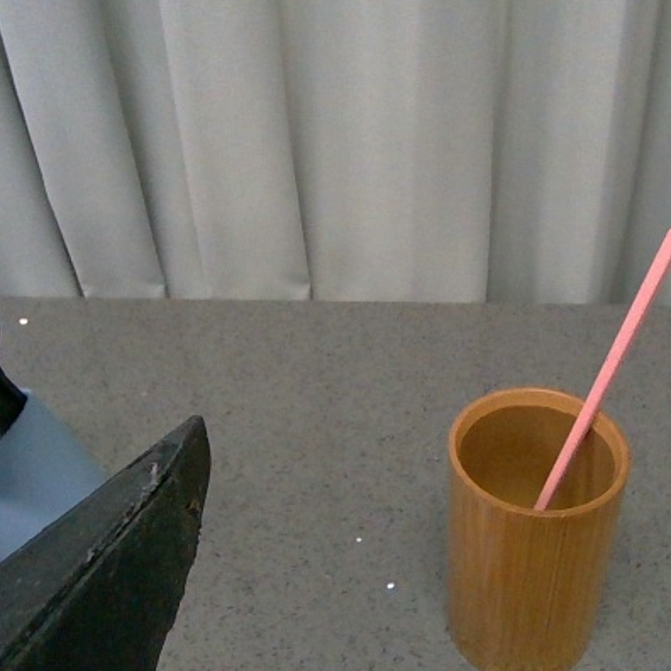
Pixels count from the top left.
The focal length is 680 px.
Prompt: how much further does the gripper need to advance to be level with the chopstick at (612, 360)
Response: 16.4 cm in the pointing direction.

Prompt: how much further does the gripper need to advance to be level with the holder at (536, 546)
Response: 11.7 cm in the pointing direction.

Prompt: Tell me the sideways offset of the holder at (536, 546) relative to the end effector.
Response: Estimate: 4.2 cm to the right.

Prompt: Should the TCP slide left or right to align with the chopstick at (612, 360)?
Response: Right for the chopstick at (612, 360).

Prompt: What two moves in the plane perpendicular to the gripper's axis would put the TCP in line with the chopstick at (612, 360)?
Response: Move 7.7 cm to the right and 10.8 cm down.

